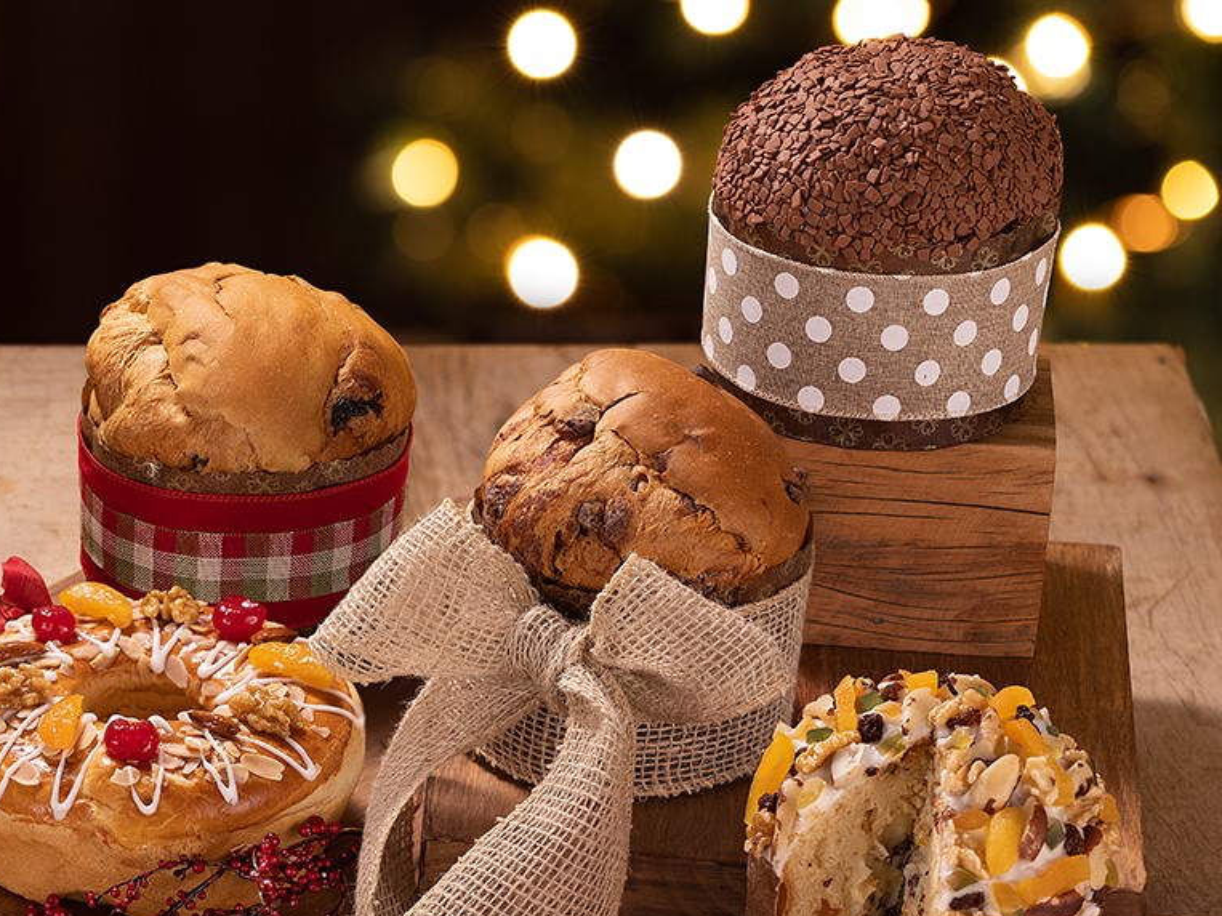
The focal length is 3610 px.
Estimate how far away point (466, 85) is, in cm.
243.8
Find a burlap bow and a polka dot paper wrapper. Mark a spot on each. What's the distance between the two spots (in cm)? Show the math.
Burlap bow: pixel (518, 862), depth ≈ 167.2 cm
Polka dot paper wrapper: pixel (872, 345), depth ≈ 182.5 cm
Offset across the image ≈ 31.5 cm
Depth offset = 182.5 - 167.2 = 15.3 cm
Total distance = √(offset across the image² + depth offset²) = √(31.5² + 15.3²) = 35.0 cm
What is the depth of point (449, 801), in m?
1.782
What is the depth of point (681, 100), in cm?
250.9
